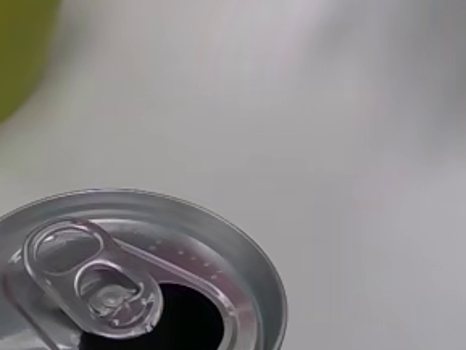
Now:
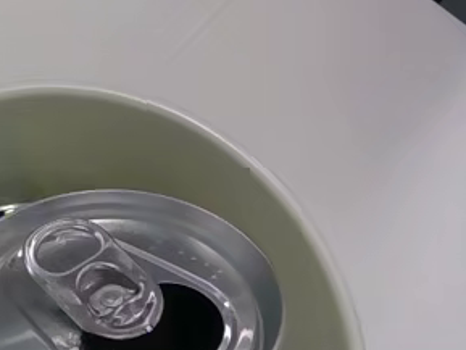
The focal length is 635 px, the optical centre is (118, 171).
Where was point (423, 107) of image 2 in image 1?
out of view
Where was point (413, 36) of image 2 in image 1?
out of view
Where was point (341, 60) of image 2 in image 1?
out of view
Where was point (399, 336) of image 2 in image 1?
out of view
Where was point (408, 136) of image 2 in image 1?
out of view
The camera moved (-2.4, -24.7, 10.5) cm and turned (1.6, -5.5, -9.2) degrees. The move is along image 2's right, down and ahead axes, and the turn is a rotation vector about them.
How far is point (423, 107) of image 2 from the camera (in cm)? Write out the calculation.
In image 1: out of view, so can't triangulate
Depth by eye: about 55.5 cm
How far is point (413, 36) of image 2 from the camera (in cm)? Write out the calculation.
In image 1: out of view, so can't triangulate
Depth by eye: about 58.6 cm
